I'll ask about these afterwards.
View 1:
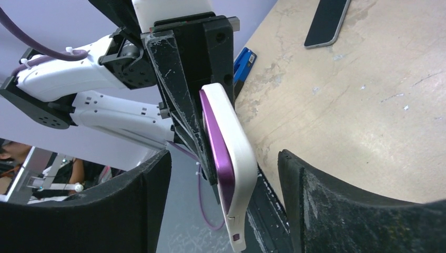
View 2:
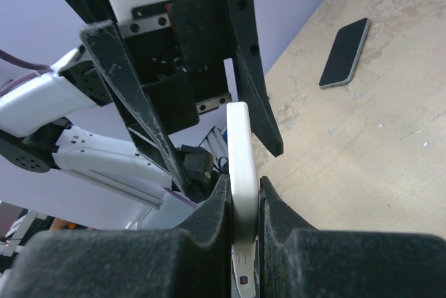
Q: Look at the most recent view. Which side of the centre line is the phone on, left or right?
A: right
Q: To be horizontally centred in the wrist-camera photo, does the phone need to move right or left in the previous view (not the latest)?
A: left
